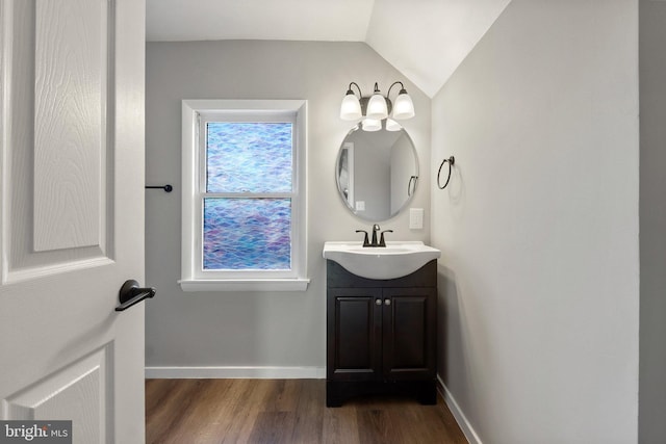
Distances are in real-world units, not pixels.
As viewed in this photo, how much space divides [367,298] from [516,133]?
109 centimetres

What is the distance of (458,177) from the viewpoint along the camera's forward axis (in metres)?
1.73

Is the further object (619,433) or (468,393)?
(468,393)

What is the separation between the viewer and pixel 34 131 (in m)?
0.53

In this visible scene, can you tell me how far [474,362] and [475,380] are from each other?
77 millimetres

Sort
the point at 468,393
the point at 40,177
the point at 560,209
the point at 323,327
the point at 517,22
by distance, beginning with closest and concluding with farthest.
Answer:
the point at 40,177
the point at 560,209
the point at 517,22
the point at 468,393
the point at 323,327

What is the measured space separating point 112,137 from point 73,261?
0.28 metres

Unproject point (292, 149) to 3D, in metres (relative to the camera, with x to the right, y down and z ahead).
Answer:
(-0.28, -0.52, 2.28)

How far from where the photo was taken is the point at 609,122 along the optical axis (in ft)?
2.48

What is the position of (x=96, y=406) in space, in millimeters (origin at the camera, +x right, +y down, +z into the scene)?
(-483, 376, 654)

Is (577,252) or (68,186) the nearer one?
(68,186)

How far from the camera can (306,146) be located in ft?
7.09

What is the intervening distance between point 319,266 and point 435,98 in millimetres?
1364

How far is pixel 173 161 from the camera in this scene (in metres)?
2.18

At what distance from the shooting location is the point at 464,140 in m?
1.63

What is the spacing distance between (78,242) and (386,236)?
1.82m

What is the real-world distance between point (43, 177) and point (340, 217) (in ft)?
5.72

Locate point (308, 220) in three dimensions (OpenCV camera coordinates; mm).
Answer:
(-167, -7, 2191)

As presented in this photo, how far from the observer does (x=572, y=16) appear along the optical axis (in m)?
0.87

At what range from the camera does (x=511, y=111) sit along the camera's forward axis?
3.91ft

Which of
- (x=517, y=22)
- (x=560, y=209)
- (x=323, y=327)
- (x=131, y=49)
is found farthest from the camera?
(x=323, y=327)

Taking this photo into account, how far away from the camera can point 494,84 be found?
131 cm
